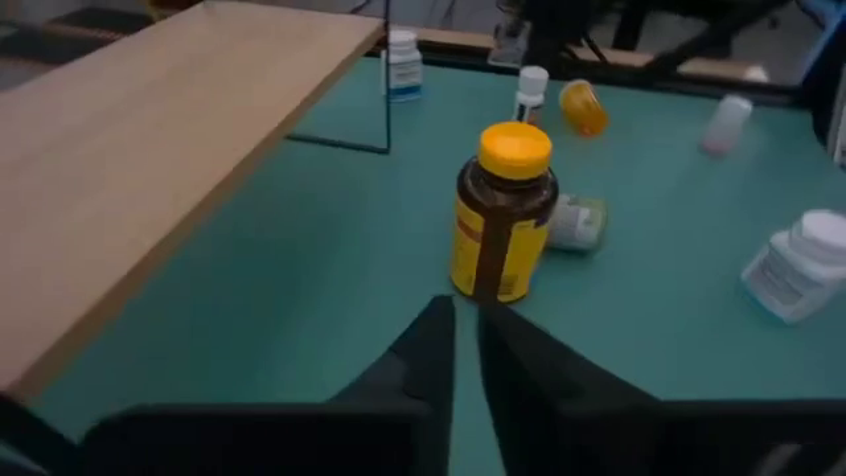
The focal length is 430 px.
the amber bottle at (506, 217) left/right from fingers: 0.04 meters to the right
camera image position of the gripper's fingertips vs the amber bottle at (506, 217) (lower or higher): lower
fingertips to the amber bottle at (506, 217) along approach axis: 0.17 meters
